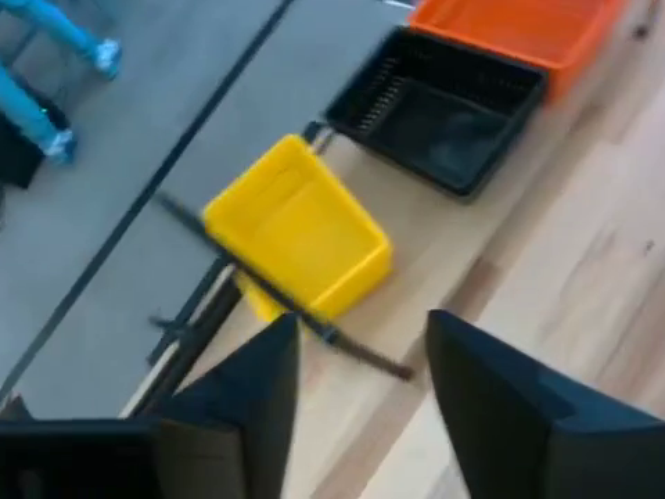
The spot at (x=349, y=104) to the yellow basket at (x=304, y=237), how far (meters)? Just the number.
0.13
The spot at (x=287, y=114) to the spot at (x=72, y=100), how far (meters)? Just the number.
1.49
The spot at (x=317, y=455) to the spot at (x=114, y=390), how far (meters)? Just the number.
1.48
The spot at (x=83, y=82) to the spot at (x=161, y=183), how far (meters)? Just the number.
1.10
